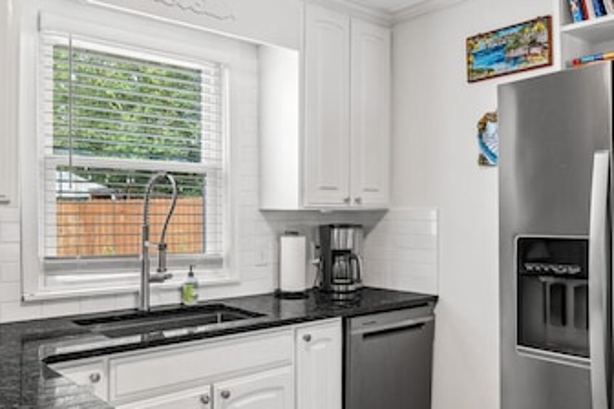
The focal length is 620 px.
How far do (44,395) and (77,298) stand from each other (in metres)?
1.16

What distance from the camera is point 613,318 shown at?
5.77 feet

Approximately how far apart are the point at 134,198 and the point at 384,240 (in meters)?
1.48

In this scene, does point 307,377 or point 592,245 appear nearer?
point 592,245

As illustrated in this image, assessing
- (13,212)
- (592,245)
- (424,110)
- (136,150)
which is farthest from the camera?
(424,110)

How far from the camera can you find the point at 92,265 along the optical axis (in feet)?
8.92

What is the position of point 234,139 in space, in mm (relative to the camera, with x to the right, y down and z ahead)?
(-372, -329, 3186)

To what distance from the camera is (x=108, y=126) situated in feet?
9.15

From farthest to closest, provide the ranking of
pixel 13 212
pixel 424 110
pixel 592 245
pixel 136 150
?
pixel 424 110, pixel 136 150, pixel 13 212, pixel 592 245

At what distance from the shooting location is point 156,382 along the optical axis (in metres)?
2.21

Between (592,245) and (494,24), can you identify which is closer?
(592,245)

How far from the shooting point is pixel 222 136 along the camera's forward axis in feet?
10.4

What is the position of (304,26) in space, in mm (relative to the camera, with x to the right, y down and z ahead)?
(-17, -889, 3150)

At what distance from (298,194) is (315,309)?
0.59 metres

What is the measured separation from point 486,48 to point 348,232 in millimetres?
1160

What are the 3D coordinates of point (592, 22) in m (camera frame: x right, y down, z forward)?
(1.07, -0.68, 2.39)

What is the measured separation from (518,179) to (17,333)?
1829mm

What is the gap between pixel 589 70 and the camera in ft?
6.17

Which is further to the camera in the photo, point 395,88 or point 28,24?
point 395,88

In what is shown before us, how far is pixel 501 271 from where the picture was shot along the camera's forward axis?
2140mm

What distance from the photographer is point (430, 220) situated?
3381mm

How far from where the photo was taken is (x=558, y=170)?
6.43 ft

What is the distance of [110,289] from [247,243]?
793 mm
